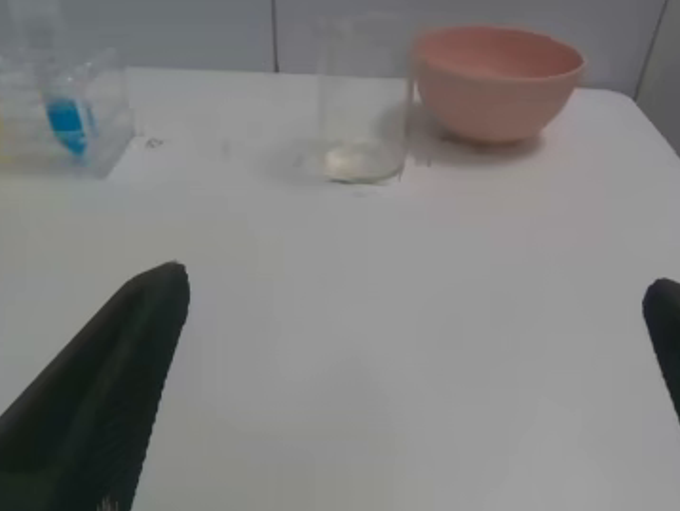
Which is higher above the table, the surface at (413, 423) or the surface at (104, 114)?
It's the surface at (104, 114).
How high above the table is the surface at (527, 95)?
It's 62 millimetres up.
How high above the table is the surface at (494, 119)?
Its height is 39 millimetres.
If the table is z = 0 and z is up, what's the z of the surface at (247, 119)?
Its height is 0 millimetres.
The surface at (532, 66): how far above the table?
It's 47 millimetres up.
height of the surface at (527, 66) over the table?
Its height is 47 millimetres.
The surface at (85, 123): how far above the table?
It's 38 millimetres up.
